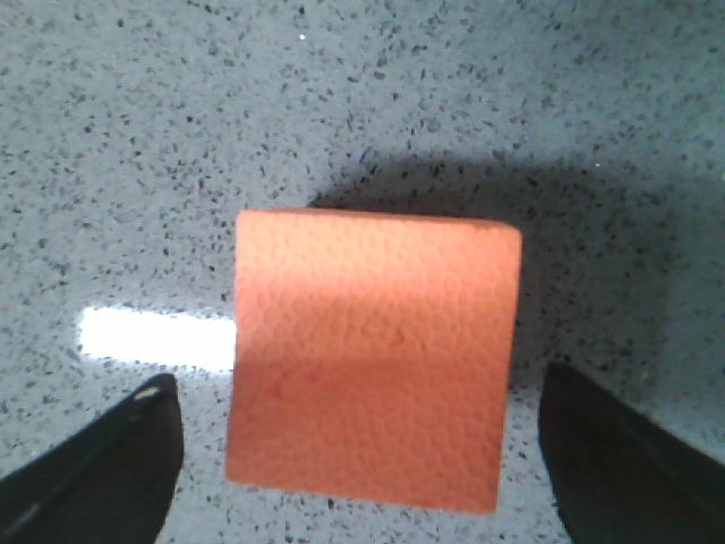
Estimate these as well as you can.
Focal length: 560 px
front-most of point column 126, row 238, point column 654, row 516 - Point column 654, row 516
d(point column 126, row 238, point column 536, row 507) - 0.159 m
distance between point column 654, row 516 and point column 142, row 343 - 0.160 m
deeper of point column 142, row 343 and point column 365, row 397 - Point column 142, row 343
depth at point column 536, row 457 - 0.177 m
